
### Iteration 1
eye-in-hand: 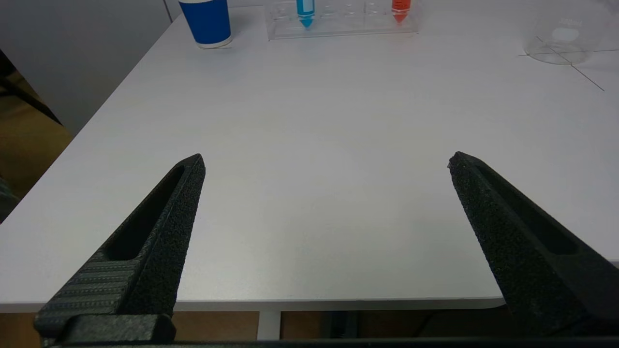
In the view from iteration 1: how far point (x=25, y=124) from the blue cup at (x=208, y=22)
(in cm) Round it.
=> 200 centimeters
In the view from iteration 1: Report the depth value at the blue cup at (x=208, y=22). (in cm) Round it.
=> 47 centimeters

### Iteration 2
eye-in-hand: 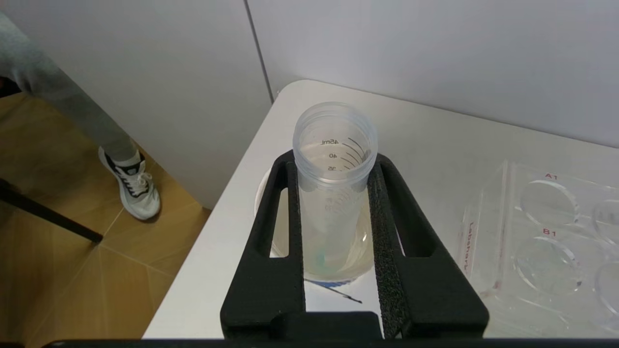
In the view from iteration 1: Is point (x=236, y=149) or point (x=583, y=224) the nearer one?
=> point (x=583, y=224)
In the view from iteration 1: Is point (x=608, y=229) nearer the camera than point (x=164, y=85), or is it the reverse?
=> point (x=608, y=229)
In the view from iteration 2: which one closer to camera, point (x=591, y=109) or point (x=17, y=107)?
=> point (x=591, y=109)
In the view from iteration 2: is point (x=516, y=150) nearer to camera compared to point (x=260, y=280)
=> no
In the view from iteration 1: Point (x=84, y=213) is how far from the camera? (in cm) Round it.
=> 29 centimeters
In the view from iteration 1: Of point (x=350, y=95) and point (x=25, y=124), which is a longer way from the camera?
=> point (x=25, y=124)
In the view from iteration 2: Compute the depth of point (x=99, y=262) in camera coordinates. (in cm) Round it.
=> 105 centimeters
